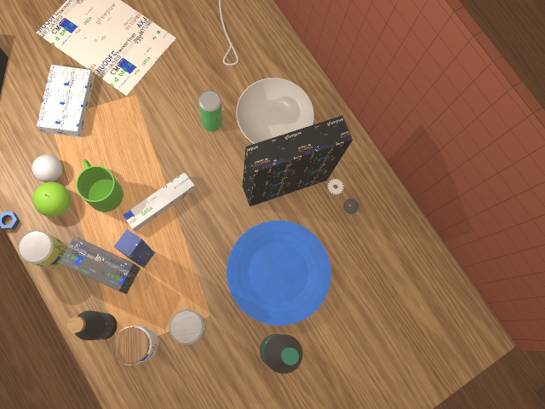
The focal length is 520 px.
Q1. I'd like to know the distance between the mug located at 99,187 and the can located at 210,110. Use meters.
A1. around 0.34 m

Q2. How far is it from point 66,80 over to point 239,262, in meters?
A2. around 0.62 m

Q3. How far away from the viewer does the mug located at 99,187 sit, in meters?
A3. around 1.27 m

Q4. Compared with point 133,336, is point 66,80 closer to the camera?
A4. no

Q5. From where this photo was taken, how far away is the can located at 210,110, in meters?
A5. around 1.21 m

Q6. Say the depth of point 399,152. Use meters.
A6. around 1.26 m

